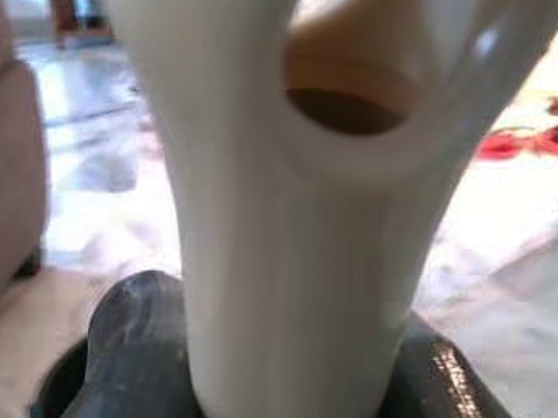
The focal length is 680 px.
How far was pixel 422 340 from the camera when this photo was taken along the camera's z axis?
0.071 meters

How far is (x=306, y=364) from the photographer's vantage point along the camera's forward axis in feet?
0.201

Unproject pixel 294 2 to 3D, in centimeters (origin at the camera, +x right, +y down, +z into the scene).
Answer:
(0.1, -1.7, 5.9)

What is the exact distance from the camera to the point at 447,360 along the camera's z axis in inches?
2.72

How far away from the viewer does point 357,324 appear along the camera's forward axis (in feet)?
0.201

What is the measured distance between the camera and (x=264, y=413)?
64 millimetres

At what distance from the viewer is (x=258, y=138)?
6.4 centimetres

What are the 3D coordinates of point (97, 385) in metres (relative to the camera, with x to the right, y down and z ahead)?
(-0.018, 0.018, 0.065)

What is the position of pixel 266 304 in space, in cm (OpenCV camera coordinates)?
(-0.1, 0.8, 5.8)

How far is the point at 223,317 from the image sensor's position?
0.060m

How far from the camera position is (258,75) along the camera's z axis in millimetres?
62

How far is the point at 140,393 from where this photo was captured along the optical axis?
2.44 inches
